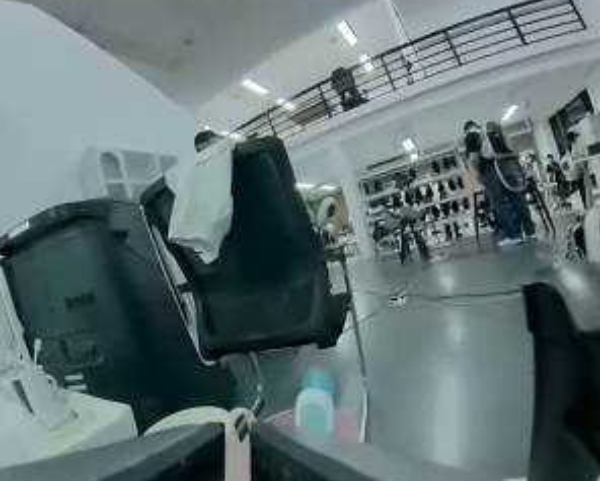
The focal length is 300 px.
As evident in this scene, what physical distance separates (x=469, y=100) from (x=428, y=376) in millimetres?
5094

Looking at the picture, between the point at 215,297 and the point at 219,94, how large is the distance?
646.3 cm

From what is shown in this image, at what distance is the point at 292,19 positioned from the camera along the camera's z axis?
5.101 metres

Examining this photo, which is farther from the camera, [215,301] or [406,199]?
[406,199]

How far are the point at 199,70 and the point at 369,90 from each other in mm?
3369

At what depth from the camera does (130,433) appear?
390 mm

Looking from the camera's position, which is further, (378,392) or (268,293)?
(378,392)

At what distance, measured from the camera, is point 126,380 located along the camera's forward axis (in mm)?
825

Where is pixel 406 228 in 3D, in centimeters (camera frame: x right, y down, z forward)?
(166.7, -20.2, 485.1)

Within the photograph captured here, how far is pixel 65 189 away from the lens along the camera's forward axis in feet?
6.053

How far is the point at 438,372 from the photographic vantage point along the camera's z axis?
1265 millimetres

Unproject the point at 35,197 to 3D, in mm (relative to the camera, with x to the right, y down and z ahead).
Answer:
(-1748, -336, 1594)

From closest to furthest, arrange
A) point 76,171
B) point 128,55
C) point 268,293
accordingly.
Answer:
point 268,293
point 76,171
point 128,55

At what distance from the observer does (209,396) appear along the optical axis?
1.145m

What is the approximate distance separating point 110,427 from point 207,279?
609mm

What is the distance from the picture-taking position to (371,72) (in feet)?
17.690

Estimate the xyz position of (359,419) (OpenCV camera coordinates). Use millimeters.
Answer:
(245, 654, 1050)

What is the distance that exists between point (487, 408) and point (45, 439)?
1.242 m

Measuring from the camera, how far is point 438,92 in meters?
4.863

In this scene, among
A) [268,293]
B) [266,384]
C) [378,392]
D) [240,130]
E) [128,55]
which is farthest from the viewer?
[240,130]

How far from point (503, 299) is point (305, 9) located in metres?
5.545

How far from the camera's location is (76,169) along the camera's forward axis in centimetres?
195.8

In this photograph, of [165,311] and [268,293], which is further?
[165,311]
